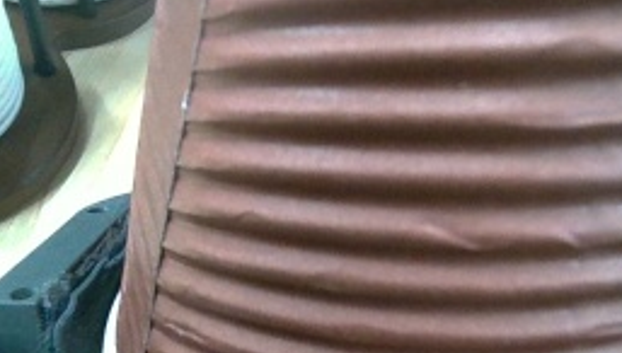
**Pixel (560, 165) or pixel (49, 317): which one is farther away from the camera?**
pixel (49, 317)

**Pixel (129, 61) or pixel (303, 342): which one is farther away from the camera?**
pixel (129, 61)

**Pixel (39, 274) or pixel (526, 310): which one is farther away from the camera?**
pixel (39, 274)

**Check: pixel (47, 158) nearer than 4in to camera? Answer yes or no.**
no

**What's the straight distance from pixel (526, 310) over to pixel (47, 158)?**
7in

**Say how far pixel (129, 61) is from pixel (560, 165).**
9in

